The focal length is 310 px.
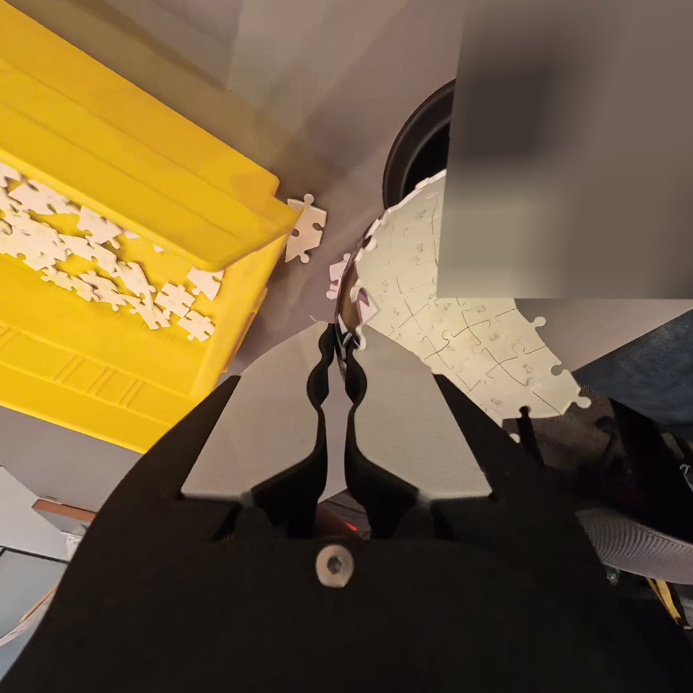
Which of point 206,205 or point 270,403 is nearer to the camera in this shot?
point 270,403

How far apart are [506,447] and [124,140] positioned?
0.163m

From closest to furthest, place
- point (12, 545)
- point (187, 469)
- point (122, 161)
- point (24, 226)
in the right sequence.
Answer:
point (187, 469) → point (122, 161) → point (24, 226) → point (12, 545)

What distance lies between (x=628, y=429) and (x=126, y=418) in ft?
1.827

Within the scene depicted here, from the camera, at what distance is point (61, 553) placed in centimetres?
331.7

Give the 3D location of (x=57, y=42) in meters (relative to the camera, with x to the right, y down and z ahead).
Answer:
(-0.127, -0.133, 0.134)

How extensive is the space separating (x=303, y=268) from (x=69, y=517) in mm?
1572

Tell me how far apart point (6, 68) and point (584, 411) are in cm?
172.2

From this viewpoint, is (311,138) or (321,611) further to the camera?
(311,138)

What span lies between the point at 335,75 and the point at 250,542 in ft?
0.578

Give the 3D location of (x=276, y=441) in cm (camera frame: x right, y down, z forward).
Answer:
(-1.7, 2.2, 7.3)

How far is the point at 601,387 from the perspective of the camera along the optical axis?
0.959ft

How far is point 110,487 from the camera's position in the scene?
2.695 ft

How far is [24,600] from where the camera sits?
10.054ft

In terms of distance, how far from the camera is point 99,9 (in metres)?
0.132

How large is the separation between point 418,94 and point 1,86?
0.151 m

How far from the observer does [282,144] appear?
0.530 ft

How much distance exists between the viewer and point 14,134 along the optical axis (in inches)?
3.44

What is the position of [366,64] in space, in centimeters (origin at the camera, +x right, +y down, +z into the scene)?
(0.8, -12.1, 13.6)

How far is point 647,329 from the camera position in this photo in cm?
21.3

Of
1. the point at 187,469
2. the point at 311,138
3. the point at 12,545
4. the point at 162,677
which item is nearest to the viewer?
the point at 162,677

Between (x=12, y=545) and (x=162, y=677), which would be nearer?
(x=162, y=677)

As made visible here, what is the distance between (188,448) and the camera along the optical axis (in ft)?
0.232
